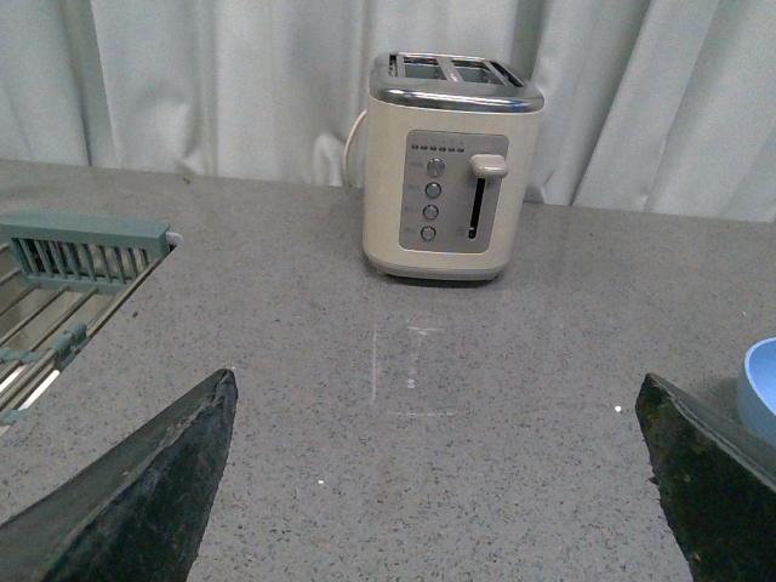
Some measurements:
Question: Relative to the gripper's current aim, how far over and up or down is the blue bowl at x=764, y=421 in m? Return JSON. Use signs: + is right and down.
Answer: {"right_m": 0.231, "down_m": 0.154}

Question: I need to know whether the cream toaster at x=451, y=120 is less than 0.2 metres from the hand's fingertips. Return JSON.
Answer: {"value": false}

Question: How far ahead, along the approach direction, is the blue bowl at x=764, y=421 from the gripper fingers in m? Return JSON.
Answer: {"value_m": 0.147}

